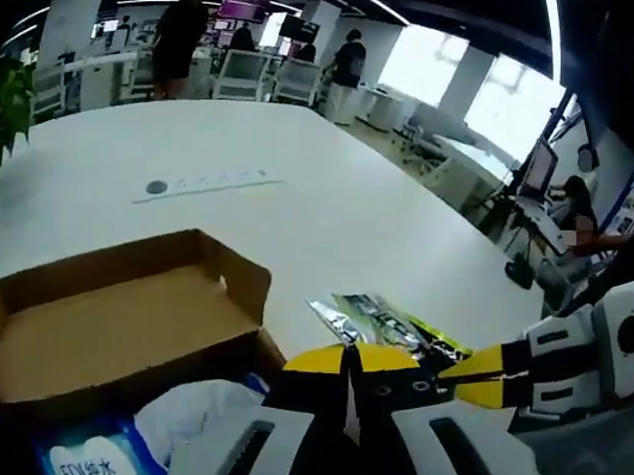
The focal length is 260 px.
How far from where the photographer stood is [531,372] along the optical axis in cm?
10.4

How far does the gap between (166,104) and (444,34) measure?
5404 millimetres

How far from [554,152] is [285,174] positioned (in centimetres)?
97.6

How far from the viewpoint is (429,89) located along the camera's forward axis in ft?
13.17

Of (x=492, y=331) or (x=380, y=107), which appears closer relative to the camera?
(x=492, y=331)

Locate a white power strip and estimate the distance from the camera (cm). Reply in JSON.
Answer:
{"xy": [205, 184], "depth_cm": 40.8}

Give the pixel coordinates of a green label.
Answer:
[380, 320]

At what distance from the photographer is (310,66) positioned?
260.3 centimetres

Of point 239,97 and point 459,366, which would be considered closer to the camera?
point 459,366

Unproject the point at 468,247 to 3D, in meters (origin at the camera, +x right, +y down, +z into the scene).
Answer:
(0.345, 0.025, 0.507)

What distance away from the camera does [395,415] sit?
0.05 meters

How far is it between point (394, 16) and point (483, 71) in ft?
7.58

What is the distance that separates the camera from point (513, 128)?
120.59 inches

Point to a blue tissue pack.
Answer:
[91, 468]

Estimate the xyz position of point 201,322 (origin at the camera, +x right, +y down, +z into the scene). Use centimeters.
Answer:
(-8.5, 6.0, 16.2)

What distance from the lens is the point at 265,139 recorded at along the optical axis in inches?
24.60

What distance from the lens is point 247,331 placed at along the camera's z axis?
6.05 inches

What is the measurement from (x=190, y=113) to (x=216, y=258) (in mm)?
655

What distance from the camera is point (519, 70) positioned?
260.7 cm

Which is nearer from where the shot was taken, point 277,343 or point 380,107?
point 277,343
